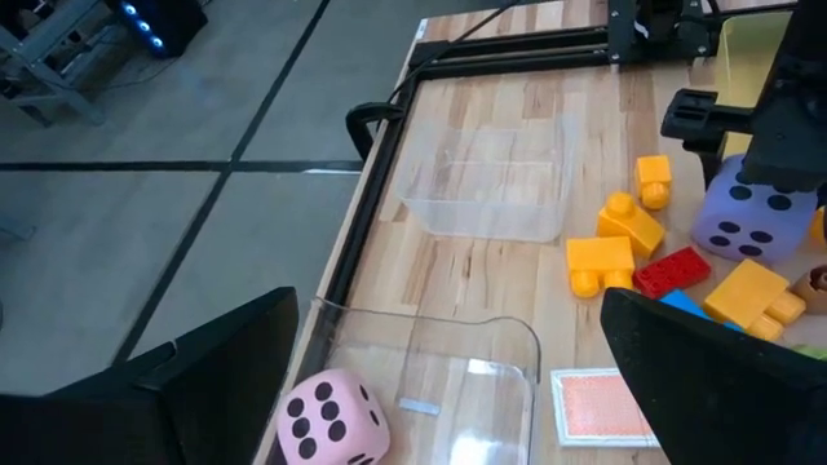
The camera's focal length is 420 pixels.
**Find the depth of the yellow brick seen at 624,220. Round it.**
44 centimeters

**does the gripper need to shift right to line up with the yellow brick seen at 624,220
Return a boolean.**
True

**tcp to the pink die seen at 331,425 along the approach axis, how far
Round it.**
19 centimeters

**Looking at the gripper, is the purple dotted die seen at 753,218 off to its left or its right?**
Right

